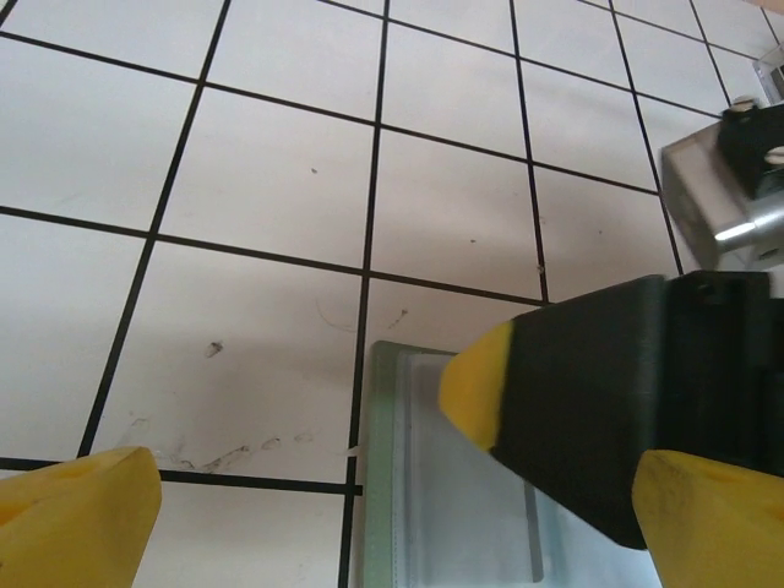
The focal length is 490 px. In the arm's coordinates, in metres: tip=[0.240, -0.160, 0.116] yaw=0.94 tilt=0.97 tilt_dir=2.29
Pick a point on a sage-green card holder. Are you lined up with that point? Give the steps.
Sage-green card holder: pixel (390, 489)
Spot straight below the gripper: (309, 507)
Error right in the picture ~ 0.032 m
Error up in the picture ~ 0.007 m
Picture right, in the arm's axes = (cos(yaw), sin(yaw)) = (cos(0.94), sin(0.94)) = (0.590, 0.808)
Picture up, in the arm's axes = (-sin(yaw), cos(yaw)) = (-0.808, 0.590)
Move = error right * picture right + error up * picture up = 0.032 * (0.590, 0.808) + 0.007 * (-0.808, 0.590) = (0.013, 0.030) m
Goal = tip + move = (0.240, -0.160) + (0.013, 0.030) = (0.253, -0.130) m
Length of the move = sqrt(0.013**2 + 0.030**2) = 0.033 m
Lined up (within 0.02 m)? 0.033 >= 0.02, so no
